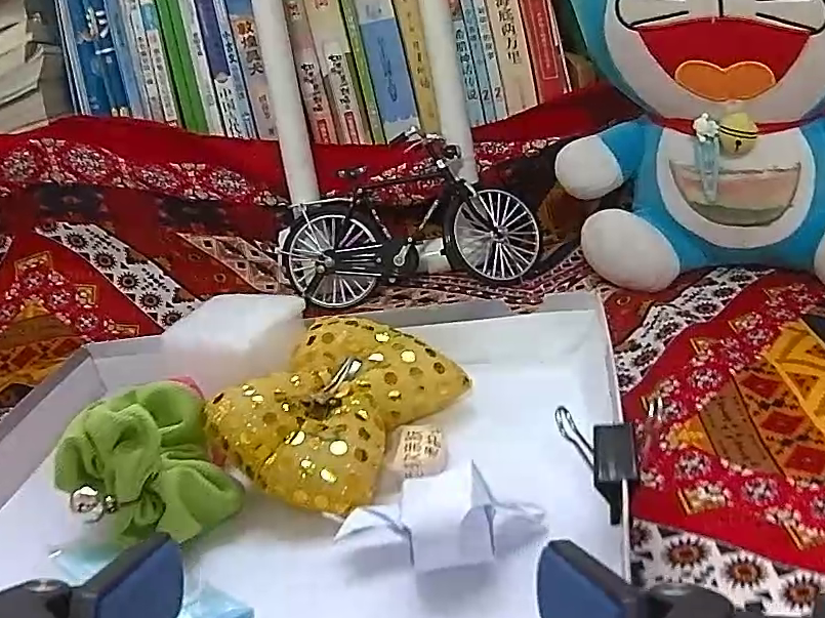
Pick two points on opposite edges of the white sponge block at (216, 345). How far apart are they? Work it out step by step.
Physical span ≈ 7.4 cm
Endpoints: (163, 366), (304, 311)
Span in pixels = √((304 - 163)² + (366 - 311)²) = 151 px
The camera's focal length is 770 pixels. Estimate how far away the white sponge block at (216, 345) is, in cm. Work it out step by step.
Depth = focal length × physical span / span in pixels = 770 × 7.4 / 151 = 37.7 cm
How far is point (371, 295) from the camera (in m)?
0.51
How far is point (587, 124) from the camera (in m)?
0.49
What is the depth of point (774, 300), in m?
0.39
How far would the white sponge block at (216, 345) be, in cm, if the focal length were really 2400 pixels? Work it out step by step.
Depth = focal length × physical span / span in pixels = 2400 × 7.4 / 151 = 117.6 cm
